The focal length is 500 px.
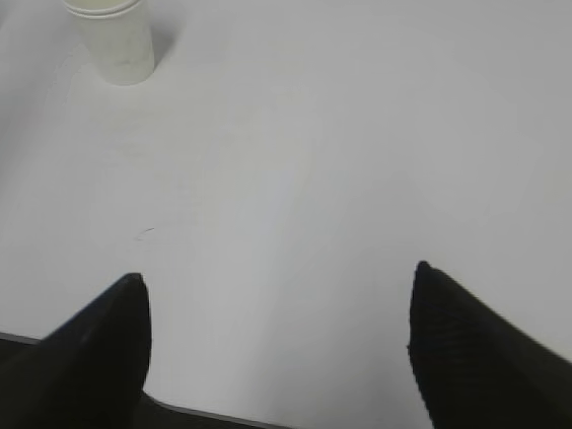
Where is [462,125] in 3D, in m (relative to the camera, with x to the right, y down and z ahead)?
(0.166, -0.084, 0.466)

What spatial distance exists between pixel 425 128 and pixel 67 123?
1.073 ft

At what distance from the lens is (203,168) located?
0.429 meters

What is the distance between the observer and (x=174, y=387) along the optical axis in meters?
0.327

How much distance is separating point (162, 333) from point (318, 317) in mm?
110

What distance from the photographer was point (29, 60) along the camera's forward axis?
493 mm

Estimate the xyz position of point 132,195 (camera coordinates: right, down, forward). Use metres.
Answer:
(-0.126, -0.016, 0.409)

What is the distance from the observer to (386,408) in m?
0.329

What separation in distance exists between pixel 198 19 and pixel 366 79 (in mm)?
197

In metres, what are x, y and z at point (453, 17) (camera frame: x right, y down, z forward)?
(0.185, -0.218, 0.548)

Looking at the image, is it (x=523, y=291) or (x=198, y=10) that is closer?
(x=523, y=291)

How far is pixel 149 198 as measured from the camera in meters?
0.409

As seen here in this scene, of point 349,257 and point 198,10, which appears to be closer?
point 349,257

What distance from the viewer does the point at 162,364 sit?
33.5 cm

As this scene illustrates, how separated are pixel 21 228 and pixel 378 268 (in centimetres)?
27.5

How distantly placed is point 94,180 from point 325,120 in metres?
0.210

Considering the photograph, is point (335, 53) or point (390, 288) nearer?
point (390, 288)

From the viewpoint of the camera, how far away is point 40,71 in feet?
1.588

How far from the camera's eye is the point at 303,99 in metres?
0.478

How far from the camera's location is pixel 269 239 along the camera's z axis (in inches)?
15.50

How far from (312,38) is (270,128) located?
0.135m
